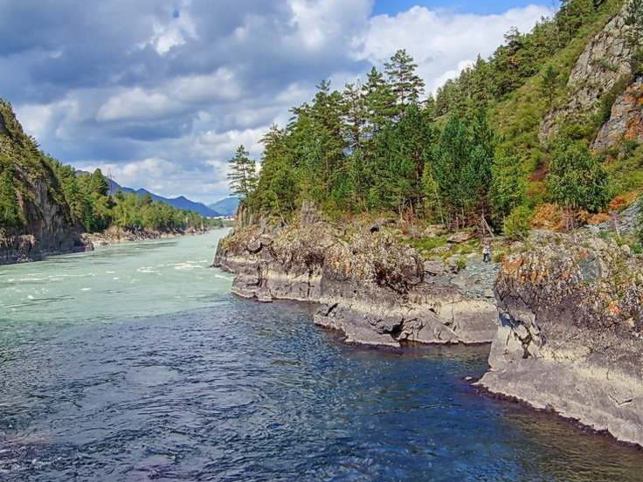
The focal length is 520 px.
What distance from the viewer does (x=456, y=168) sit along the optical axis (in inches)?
2085

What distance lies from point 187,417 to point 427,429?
8.08m

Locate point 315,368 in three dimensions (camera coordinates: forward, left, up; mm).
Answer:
(23472, 248, -5674)

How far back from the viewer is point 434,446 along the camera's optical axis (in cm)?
1498

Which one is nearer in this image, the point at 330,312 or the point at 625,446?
the point at 625,446

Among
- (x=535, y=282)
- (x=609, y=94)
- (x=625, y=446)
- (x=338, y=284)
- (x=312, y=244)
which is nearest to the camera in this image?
(x=625, y=446)

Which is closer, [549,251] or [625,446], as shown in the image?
[625,446]

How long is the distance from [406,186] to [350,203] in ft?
33.6

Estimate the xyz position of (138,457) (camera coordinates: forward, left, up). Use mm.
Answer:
(15081, 5233, -6194)

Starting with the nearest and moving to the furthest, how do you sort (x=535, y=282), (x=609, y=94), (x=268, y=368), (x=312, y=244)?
(x=535, y=282) < (x=268, y=368) < (x=312, y=244) < (x=609, y=94)

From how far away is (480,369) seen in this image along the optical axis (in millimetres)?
21879

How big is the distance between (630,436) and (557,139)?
61290mm

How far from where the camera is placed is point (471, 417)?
16840 millimetres

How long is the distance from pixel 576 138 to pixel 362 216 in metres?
31.6

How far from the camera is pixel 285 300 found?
143 feet

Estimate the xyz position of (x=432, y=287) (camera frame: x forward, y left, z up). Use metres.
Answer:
(29.45, -6.26, -2.62)

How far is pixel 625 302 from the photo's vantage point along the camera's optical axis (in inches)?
638

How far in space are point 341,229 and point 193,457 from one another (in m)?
43.6

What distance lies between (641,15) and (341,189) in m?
47.8

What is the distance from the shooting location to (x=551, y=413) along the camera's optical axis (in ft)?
55.0

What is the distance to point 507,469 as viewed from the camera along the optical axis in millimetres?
13548

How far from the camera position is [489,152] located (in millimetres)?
57713

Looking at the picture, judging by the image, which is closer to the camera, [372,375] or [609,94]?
[372,375]
